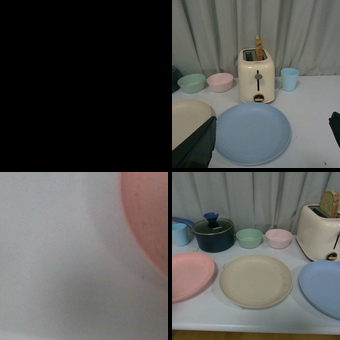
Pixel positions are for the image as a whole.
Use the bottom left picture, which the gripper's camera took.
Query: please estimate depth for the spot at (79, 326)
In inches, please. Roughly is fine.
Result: 10 inches
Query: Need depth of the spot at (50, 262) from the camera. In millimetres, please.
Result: 283 millimetres
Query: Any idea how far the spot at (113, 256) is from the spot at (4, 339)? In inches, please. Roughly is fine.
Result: 4 inches
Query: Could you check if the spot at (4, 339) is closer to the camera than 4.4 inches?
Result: No
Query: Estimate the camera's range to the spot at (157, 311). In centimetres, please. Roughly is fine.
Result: 25 centimetres
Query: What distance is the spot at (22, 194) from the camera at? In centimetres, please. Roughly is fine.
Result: 32 centimetres
